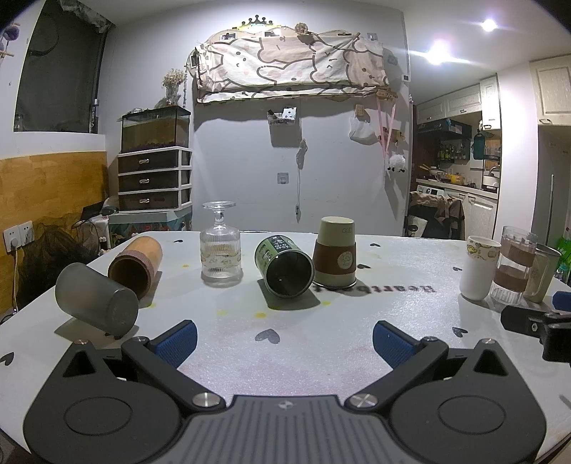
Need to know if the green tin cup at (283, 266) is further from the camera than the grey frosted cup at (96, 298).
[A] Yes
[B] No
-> A
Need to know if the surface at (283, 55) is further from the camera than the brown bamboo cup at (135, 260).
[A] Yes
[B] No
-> A
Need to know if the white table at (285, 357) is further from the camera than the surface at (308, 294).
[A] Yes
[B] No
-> B
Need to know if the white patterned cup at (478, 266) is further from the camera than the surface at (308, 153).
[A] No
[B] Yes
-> A
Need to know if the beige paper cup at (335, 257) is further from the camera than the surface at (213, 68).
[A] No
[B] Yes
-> A
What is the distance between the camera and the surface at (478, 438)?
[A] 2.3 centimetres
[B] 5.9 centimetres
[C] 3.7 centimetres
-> C
